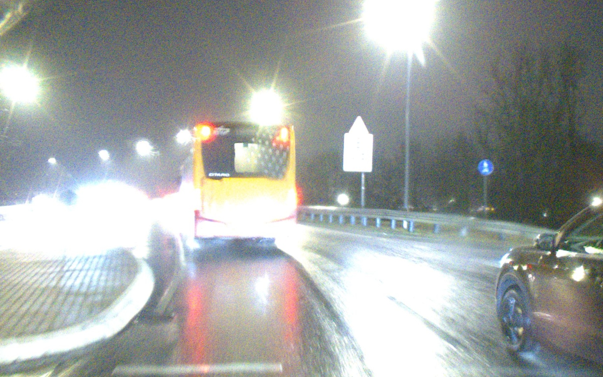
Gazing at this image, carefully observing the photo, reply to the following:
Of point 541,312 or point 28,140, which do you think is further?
point 28,140

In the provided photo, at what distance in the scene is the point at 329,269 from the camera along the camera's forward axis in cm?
1115

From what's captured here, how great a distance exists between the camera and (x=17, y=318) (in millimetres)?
6164

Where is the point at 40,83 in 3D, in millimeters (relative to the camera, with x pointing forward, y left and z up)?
(6141, 2785, 1072)

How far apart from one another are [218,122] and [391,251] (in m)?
5.18

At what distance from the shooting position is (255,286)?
1334 centimetres

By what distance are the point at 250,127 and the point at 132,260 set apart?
13.3 ft

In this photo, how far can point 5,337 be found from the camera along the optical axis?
5367mm

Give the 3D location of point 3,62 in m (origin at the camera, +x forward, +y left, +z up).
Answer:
(5.72, 2.95, 1.19)

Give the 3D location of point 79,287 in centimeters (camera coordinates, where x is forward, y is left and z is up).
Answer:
(829, 322, -137)

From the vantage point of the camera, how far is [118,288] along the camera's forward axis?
8.16 meters

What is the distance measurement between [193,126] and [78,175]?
6.90 m

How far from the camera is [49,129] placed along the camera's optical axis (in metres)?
6.23

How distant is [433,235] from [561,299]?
12476 millimetres

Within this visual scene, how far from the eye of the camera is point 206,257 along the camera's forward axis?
1338 cm

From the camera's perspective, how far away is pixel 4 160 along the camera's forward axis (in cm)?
579

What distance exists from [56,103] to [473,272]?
25.5 ft

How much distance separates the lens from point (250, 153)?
1337 centimetres

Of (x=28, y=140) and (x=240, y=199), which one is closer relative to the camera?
(x=28, y=140)

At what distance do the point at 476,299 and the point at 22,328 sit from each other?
5771 millimetres

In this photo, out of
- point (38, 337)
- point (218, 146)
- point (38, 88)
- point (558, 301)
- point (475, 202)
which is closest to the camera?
point (558, 301)

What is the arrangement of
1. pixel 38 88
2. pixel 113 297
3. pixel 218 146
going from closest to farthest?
1. pixel 38 88
2. pixel 113 297
3. pixel 218 146
